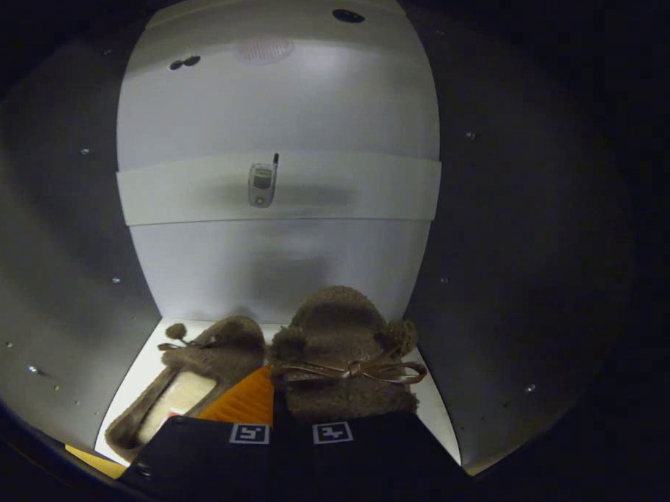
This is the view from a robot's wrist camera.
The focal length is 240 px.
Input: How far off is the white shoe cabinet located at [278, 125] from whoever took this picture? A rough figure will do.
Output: 18 cm
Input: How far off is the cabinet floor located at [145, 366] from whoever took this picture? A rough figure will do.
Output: 19 cm
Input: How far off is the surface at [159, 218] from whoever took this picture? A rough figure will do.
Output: 20 cm
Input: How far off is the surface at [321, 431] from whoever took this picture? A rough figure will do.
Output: 6 cm
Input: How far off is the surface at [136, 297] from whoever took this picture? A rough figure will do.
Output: 22 cm
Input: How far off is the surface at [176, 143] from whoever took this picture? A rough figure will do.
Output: 17 cm
